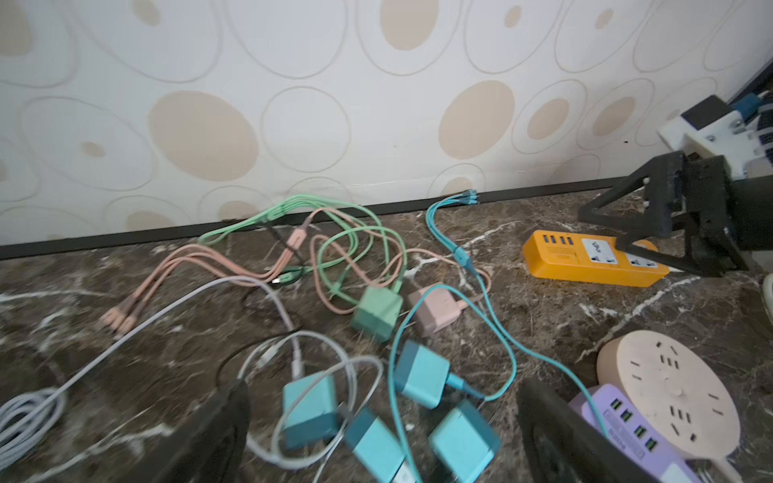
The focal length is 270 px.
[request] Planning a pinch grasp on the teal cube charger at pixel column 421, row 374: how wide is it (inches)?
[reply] 1.8 inches
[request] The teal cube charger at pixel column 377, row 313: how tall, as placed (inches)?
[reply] 1.3 inches
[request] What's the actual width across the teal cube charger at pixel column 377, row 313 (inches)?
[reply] 1.6 inches
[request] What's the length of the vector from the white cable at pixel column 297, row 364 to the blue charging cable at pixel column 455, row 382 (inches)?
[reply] 6.0 inches
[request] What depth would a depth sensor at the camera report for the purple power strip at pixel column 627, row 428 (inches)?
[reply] 9.2 inches
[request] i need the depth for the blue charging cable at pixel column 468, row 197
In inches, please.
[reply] 17.0 inches
